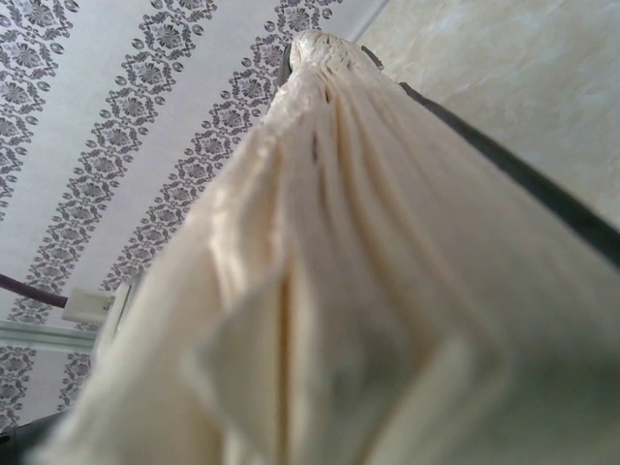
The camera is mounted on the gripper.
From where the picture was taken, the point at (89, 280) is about thirty-two inches away.
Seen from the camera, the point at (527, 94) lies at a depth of twelve inches.
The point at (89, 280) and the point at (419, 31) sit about thirty inches from each other.
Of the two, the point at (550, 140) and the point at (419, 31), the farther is the point at (419, 31).
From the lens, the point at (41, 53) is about nineteen inches away.
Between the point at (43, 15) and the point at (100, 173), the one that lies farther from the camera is the point at (100, 173).
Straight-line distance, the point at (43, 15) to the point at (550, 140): twenty-two inches.
